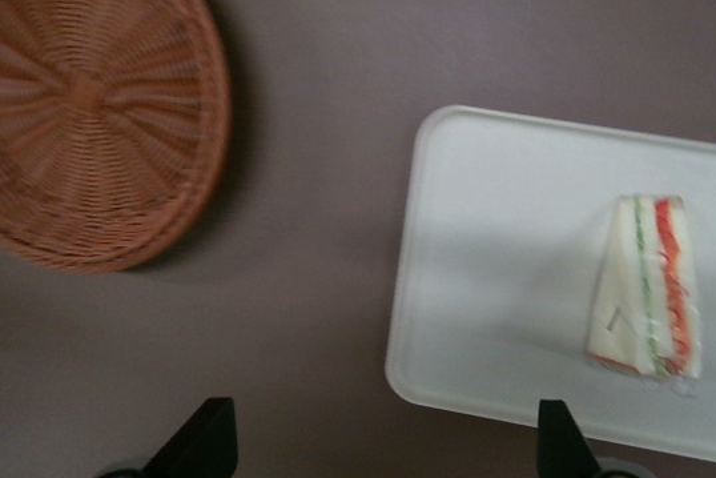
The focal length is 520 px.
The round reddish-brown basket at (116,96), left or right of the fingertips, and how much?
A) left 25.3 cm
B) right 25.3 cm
A) left 25.3 cm

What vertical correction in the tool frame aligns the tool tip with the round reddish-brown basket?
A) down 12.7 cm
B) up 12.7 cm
B) up 12.7 cm

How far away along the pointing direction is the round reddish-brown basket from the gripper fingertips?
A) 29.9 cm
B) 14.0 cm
A) 29.9 cm

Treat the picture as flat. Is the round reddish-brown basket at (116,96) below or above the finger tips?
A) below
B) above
B) above

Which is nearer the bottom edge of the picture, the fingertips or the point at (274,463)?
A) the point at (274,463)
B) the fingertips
A) the point at (274,463)

